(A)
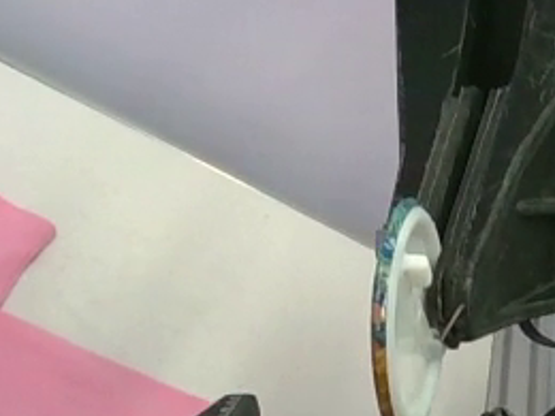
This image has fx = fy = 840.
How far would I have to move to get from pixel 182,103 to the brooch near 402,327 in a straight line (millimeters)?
698 mm
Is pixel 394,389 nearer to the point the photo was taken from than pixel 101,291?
yes
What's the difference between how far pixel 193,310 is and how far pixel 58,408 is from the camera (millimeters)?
108 mm
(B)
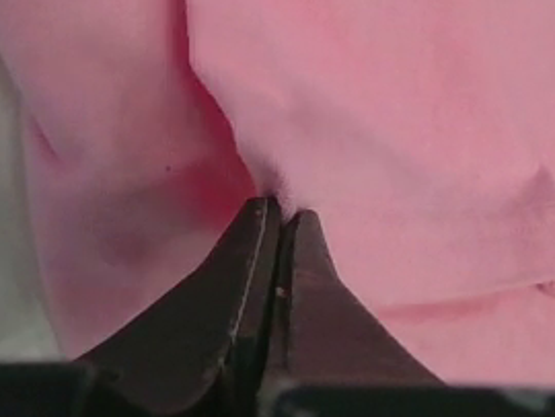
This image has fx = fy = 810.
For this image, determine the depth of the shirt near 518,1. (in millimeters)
232 mm
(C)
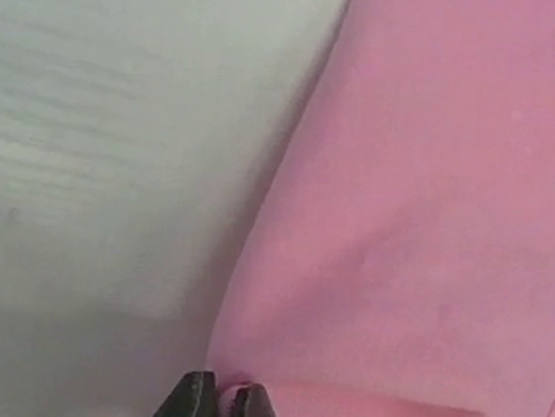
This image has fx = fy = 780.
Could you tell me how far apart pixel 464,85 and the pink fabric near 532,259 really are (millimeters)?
52 mm
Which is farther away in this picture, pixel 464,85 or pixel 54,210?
pixel 464,85
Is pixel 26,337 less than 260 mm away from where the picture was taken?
yes
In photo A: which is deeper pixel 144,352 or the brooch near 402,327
pixel 144,352
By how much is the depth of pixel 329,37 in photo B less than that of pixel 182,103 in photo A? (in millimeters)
642 mm
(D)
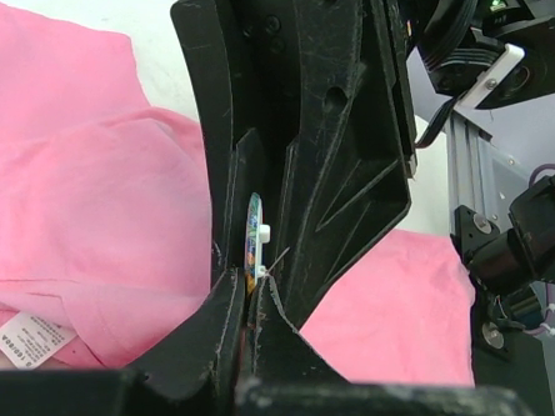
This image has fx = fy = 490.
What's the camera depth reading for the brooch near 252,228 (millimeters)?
150 mm
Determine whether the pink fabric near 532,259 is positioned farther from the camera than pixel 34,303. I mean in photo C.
yes
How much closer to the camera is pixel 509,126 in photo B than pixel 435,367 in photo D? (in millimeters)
234 mm
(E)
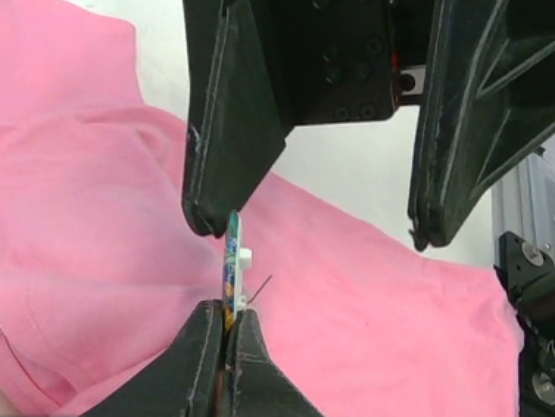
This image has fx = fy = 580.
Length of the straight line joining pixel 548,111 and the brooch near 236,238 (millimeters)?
100 mm
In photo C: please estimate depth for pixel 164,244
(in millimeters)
166 mm
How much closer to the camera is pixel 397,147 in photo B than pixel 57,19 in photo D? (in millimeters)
281 mm
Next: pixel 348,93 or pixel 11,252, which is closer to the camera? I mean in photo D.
pixel 348,93
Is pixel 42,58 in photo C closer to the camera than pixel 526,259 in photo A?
yes
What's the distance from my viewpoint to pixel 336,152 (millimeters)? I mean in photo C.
183 mm
